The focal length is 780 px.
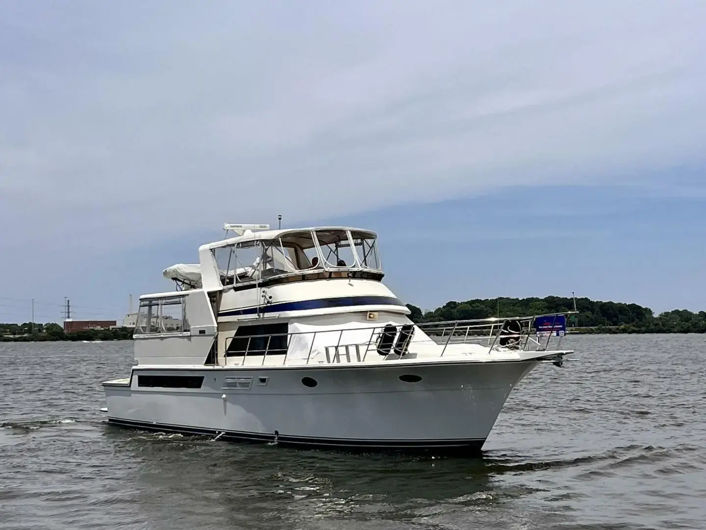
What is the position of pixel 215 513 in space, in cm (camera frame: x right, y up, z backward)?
(-216, -389, -1230)

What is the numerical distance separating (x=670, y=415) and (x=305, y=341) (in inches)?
465

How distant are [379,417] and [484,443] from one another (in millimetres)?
2936

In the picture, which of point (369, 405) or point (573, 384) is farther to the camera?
point (573, 384)

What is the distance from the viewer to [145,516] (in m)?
12.2

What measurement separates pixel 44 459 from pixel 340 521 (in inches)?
335

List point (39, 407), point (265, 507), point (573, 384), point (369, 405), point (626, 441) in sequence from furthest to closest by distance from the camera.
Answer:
1. point (573, 384)
2. point (39, 407)
3. point (626, 441)
4. point (369, 405)
5. point (265, 507)

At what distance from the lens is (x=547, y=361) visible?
14445 mm

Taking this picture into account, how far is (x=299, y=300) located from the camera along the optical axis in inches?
673

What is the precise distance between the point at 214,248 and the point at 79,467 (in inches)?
230

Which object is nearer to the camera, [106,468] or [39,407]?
[106,468]

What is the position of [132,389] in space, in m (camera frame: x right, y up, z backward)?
(-5.71, -3.23, -20.28)

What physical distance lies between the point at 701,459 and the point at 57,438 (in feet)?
49.7

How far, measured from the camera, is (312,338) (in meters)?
16.7

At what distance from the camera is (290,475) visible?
1446 centimetres

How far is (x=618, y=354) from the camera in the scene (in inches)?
2403

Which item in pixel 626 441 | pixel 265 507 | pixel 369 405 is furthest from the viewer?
pixel 626 441

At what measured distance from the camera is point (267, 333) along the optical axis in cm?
1758

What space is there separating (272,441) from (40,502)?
4.93 metres

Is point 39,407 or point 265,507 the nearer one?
point 265,507

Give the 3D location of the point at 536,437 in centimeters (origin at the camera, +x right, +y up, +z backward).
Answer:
(438, -411, -1877)

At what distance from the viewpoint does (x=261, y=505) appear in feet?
41.5

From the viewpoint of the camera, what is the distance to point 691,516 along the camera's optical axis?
38.9ft
